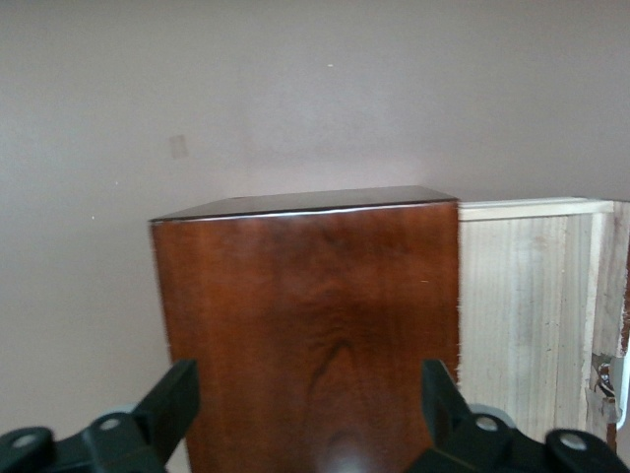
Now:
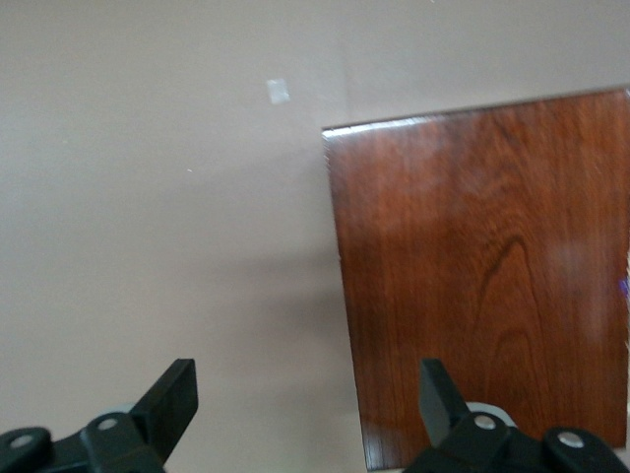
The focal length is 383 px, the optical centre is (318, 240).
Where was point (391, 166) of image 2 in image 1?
[215, 261]
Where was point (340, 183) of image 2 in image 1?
[166, 275]
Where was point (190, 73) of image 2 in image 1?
[95, 124]
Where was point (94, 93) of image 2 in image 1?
[3, 137]
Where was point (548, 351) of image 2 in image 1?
[379, 454]
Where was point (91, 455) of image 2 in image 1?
on the gripper
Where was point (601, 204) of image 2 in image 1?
[429, 315]
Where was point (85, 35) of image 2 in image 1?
out of view
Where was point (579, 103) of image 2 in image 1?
[404, 214]
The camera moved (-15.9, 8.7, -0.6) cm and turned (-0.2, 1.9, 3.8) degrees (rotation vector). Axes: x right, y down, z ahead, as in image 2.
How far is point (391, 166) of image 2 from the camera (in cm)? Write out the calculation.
In image 1: (215, 261)
Lens distortion: small
Corrected for the turn = (215, 261) rotated by (0.2, -1.9, -3.8) degrees = (203, 267)
Shift in x = 203 - 391 = -188 px
Pixels from centre = 203 - 318 = -115 px
Depth = (focal length * move right - pixels from centre * move ahead) / shift = (383 * (-15.9) - (-115) * (-0.6)) / (-188) = (-6089.7 - 69) / (-188) = -6158.7 / (-188) = 32.8 cm
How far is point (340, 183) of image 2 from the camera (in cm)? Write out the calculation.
In image 1: (166, 275)
Lens distortion: small
Corrected for the turn = (166, 275) rotated by (0.2, -1.9, -3.8) degrees = (154, 285)
Shift in x = 154 - 340 = -186 px
Pixels from centre = 154 - 318 = -164 px
Depth = (focal length * move right - pixels from centre * move ahead) / shift = (383 * (-15.9) - (-164) * (-0.6)) / (-186) = (-6089.7 - 98.4) / (-186) = -6188.1 / (-186) = 33.3 cm
